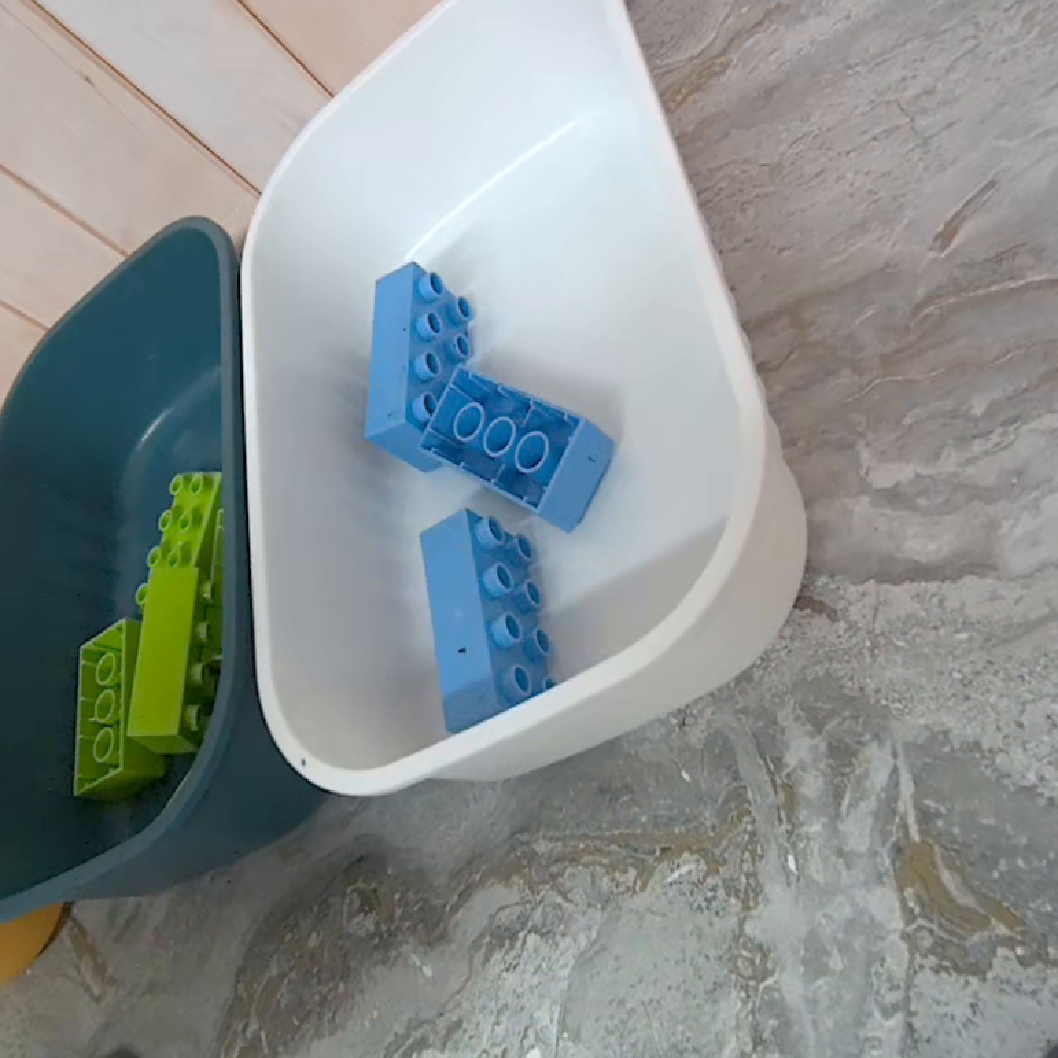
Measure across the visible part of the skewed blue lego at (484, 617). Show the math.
Actual size ≈ 3.2 cm
Edge pixels: (432, 624), (538, 610)
Size in the image = √((538 − 432)² + (624 − 610)²) = 107 px
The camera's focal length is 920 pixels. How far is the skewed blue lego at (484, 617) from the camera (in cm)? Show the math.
Depth = focal length × actual size / size in the image = 920 × 3.2 / 107 = 27.5 cm
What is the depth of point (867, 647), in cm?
24.8
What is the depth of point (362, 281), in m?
0.375
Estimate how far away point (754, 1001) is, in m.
0.238
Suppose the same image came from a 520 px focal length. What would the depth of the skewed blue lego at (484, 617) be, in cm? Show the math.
Depth = focal length × actual size / size in the image = 520 × 3.2 / 107 = 15.6 cm
